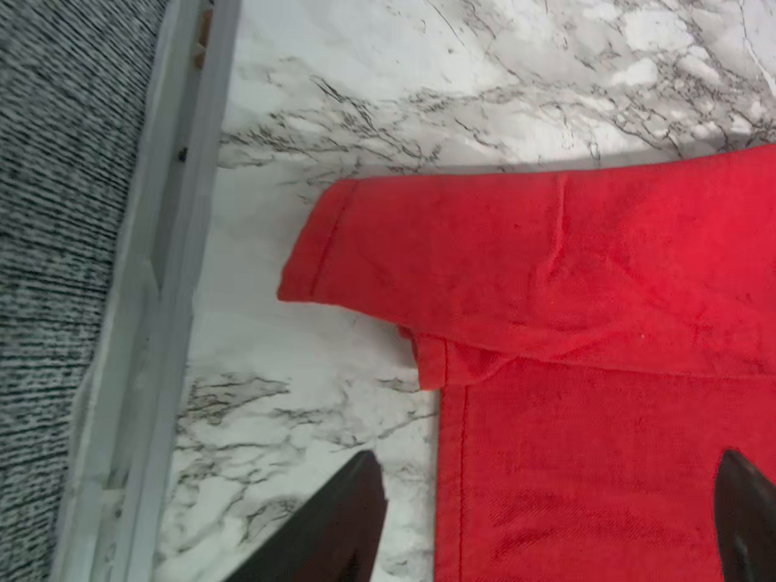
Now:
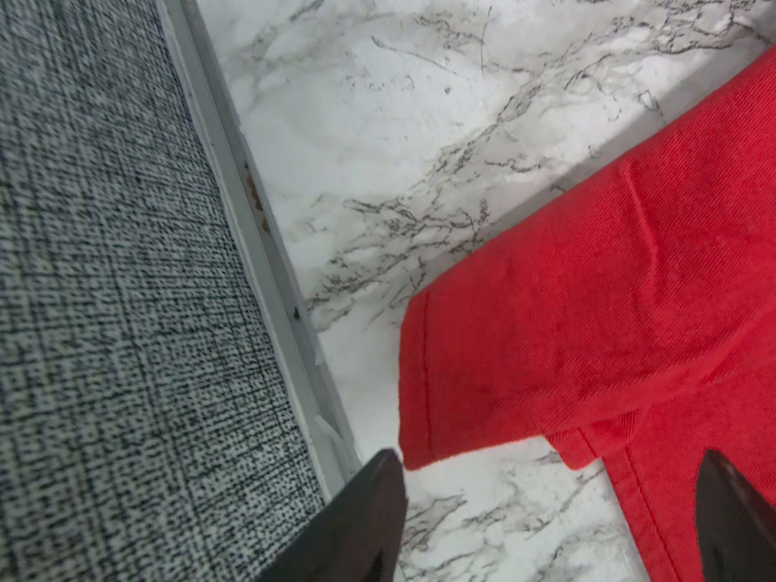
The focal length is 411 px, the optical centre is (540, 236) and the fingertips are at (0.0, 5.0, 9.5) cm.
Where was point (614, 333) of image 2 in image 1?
[505, 287]
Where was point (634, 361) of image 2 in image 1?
[513, 313]
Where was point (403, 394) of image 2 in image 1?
[304, 237]
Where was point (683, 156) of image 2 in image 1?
[606, 192]
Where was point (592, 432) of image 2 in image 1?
[454, 353]
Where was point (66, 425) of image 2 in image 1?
out of view
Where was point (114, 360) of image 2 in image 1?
out of view
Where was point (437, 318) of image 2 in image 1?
[361, 201]
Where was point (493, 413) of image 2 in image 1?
[381, 288]
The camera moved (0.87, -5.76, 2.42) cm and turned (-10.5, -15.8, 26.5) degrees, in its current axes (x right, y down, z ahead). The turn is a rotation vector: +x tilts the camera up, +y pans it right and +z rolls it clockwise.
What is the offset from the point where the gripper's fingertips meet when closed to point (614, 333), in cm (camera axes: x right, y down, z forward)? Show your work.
Same point in image 1: (505, 287)
Lens distortion: small
Corrected for the turn = (505, 287) rotated by (10.5, 15.8, -26.5) degrees = (625, 198)
Disparity in y = 198 - 333 = -135 px
Pixels from centre = 198 - 236 = -38 px
Depth = (focal length · move down - pixels from centre · move ahead) / disparity = (411 · (-5.76) - (-38) · 2.42) / (-135) = (-2367.36 - (-91.96)) / (-135) = -2275.4 / (-135) = 16.9 cm
Right of the camera ≈ 3.0 cm
Down from the camera ≈ 3.7 cm
From the fingertips = (right, down, depth) - fingertips = (3.0, 3.7, 16.9) - (0.0, 5.0, 9.5) = (3.0, -1.3, 7.4) cm
If I closed now, would that point be between the fingertips? no
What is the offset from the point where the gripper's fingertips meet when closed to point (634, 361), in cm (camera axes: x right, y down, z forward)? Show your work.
Same point in image 1: (513, 313)
Lens distortion: small
Corrected for the turn = (513, 313) rotated by (10.5, 15.8, -26.5) degrees = (644, 218)
Disparity in y = 218 - 361 = -143 px
Pixels from centre = 218 - 236 = -18 px
Depth = (focal length · move down - pixels from centre · move ahead) / disparity = (411 · (-5.76) - (-18) · 2.42) / (-143) = (-2367.36 - (-43.56)) / (-143) = -2323.8 / (-143) = 16.3 cm
Right of the camera ≈ 3.7 cm
Down from the camera ≈ 4.6 cm
From the fingertips = (right, down, depth) - fingertips = (3.7, 4.6, 16.3) - (0.0, 5.0, 9.5) = (3.7, -0.4, 6.8) cm
If I closed now, would that point be between the fingertips? no
